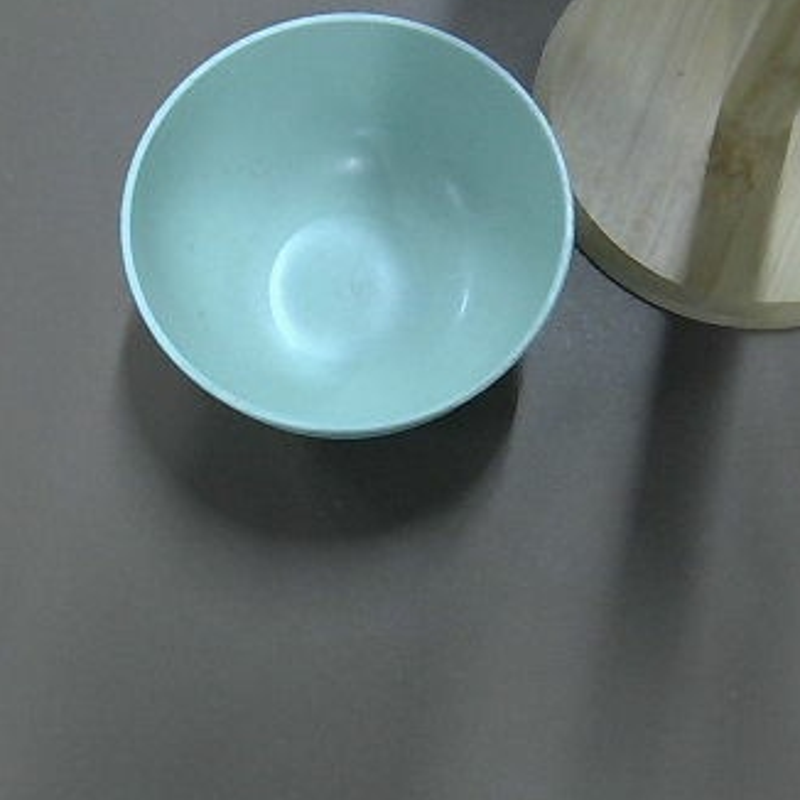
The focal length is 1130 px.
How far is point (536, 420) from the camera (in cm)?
37.7
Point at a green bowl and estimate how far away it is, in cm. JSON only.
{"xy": [347, 207], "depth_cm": 38.3}
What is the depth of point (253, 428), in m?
0.383
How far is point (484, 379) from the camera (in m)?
0.321
